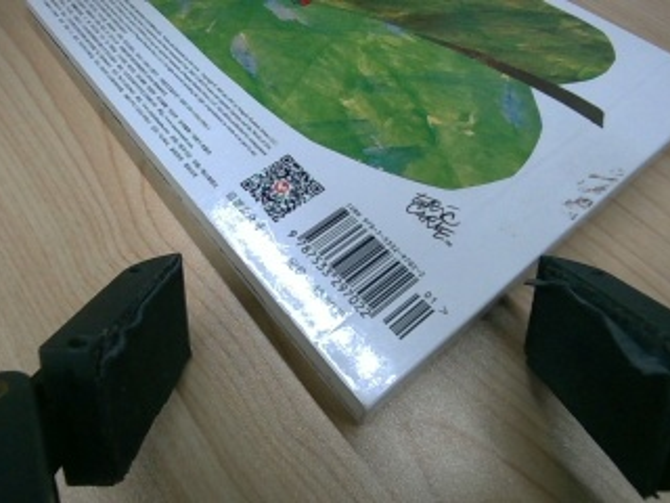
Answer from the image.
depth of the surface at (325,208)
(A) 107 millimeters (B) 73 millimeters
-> A
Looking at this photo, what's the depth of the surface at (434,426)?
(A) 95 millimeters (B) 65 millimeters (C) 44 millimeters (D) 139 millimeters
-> A
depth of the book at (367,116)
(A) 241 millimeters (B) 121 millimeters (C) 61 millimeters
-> B
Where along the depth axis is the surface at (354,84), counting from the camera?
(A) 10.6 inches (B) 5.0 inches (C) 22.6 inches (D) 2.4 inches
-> B
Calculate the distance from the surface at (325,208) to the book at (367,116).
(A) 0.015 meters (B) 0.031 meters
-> B
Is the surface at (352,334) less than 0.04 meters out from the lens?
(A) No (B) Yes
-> A
